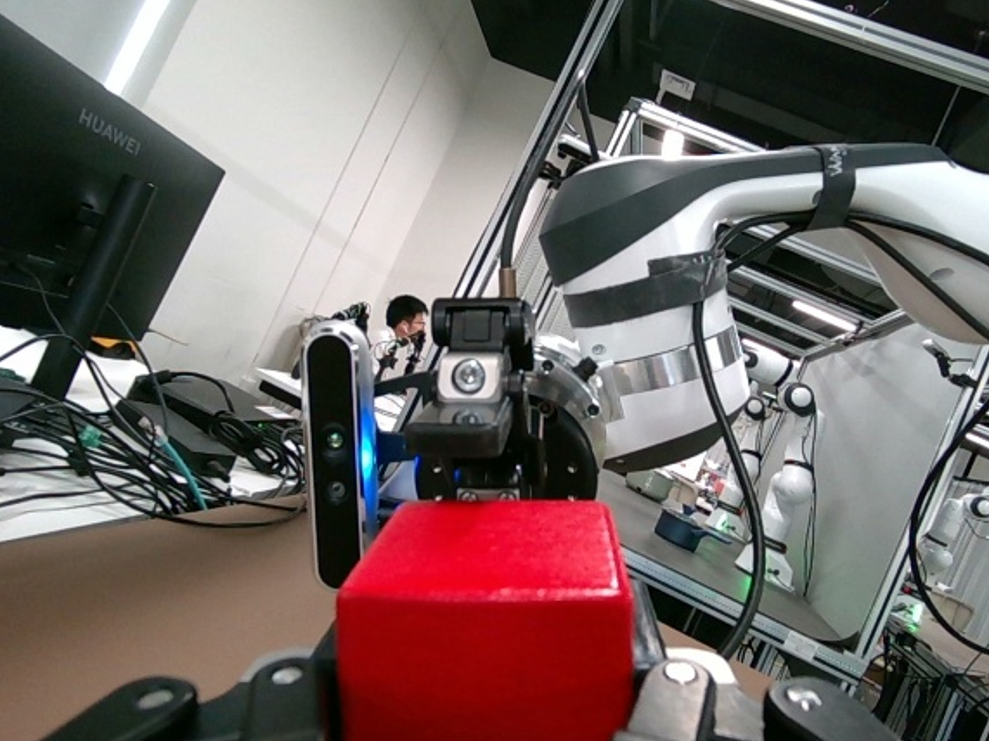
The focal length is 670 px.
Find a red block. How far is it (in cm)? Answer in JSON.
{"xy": [485, 613], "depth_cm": 11.0}
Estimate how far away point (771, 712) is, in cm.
10.9
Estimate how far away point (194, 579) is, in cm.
64.7
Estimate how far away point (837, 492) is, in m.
2.318
